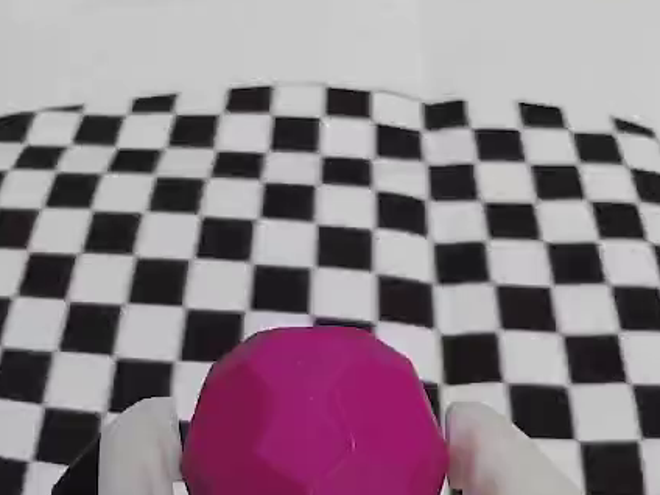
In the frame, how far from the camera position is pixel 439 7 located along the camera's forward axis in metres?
0.402

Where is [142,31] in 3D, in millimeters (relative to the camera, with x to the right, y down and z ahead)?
(-88, -101, 379)

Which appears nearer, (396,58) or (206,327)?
(206,327)

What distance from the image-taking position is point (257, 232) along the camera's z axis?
0.955 ft

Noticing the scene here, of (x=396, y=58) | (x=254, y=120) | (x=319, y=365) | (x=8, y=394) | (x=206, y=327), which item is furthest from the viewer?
(x=396, y=58)

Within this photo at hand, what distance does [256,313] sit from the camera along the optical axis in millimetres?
266

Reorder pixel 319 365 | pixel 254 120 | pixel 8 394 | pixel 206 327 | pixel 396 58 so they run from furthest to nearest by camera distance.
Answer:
1. pixel 396 58
2. pixel 254 120
3. pixel 206 327
4. pixel 8 394
5. pixel 319 365

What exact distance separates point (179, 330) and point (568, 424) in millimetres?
122

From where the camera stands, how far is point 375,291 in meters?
0.275

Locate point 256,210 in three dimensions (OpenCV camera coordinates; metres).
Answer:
(-0.026, -0.013, 0.298)

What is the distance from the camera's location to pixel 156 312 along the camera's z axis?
26.6cm

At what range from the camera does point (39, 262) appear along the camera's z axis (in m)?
0.279

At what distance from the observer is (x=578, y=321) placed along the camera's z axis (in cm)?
26.8

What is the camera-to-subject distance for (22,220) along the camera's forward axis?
11.50 inches

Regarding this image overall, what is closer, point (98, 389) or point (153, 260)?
point (98, 389)

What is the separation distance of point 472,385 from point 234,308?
7.7 centimetres

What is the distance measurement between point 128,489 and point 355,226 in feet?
0.673

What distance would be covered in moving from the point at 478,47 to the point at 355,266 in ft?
0.490

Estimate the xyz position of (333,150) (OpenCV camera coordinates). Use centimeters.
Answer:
(0.1, -3.7, 32.3)

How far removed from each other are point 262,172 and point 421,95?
8.2cm

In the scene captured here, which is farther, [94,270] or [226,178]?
[226,178]

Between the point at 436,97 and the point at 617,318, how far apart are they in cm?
13.0

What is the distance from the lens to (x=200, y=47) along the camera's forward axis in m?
0.370
